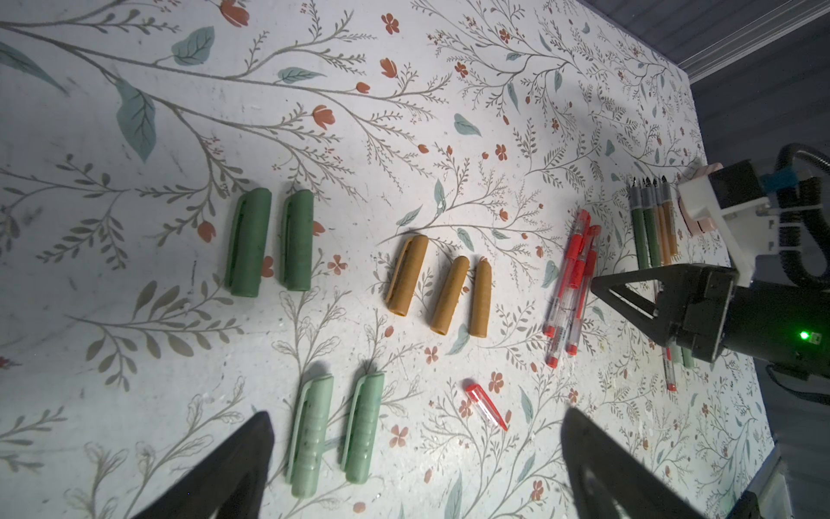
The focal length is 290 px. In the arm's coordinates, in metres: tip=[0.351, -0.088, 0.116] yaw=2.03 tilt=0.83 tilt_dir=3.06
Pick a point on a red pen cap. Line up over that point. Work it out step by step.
Red pen cap: pixel (477, 393)
Spot straight below the gripper: (335, 379)
Gap right in the image ≈ 0.110 m
Gap up in the image ≈ -0.019 m
Image right, in the arm's axes = (cos(yaw), sin(yaw)) = (cos(2.03), sin(2.03)) = (-0.443, 0.896)
Image up, in the arm's axes = (-sin(yaw), cos(yaw)) = (-0.896, -0.443)
Move = gap right · image right + gap up · image up = 0.110 · (-0.443, 0.896) + (-0.019) · (-0.896, -0.443) = (-0.032, 0.107) m
Goal = tip + move = (0.351, -0.088) + (-0.032, 0.107) = (0.319, 0.019) m
Length of the move = √((-0.032)² + 0.107²) = 0.112 m
Lined up before moving (within 0.02 m)? 0.112 ≥ 0.02, so no
